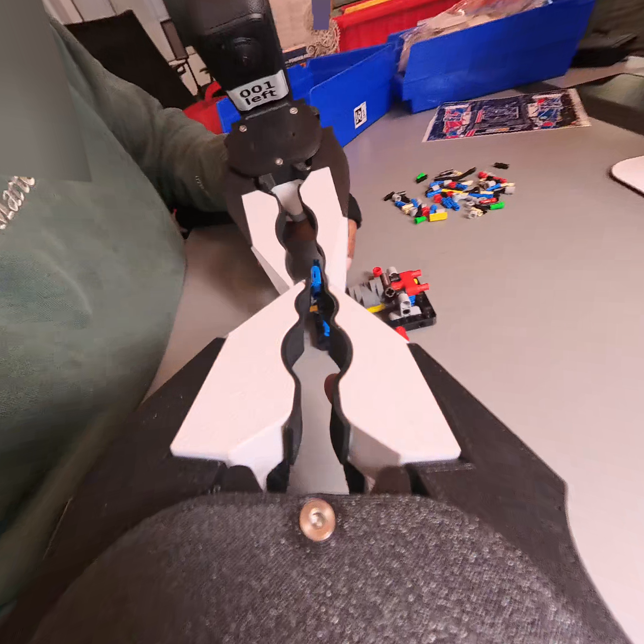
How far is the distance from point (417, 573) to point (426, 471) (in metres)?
0.019

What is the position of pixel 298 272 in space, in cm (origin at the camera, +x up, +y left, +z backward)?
(5.1, 2.4, -30.1)

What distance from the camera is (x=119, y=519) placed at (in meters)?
0.054

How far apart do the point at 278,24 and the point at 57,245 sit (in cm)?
120.7

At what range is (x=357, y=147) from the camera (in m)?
0.497

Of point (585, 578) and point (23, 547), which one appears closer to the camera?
point (585, 578)

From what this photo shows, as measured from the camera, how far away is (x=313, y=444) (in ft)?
0.600

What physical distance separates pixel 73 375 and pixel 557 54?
786 millimetres

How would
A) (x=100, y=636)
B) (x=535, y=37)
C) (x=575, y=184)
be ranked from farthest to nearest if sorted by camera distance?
1. (x=535, y=37)
2. (x=575, y=184)
3. (x=100, y=636)

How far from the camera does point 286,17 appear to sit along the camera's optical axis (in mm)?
941

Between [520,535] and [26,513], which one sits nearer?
[520,535]

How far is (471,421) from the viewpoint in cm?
7.2

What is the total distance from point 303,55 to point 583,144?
0.877 m

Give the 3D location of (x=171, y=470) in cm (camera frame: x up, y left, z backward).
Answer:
(-3.0, 3.1, -6.1)

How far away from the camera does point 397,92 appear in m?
0.549

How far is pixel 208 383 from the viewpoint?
0.080 m

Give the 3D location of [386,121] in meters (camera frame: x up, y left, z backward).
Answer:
(0.383, -0.123, -0.550)

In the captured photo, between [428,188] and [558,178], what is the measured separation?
0.423 ft

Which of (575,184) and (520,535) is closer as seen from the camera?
(520,535)

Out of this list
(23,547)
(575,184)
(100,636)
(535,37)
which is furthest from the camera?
(535,37)

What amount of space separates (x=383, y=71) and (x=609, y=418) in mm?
614

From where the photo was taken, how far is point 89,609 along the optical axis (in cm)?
4.2

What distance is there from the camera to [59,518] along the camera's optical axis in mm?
187
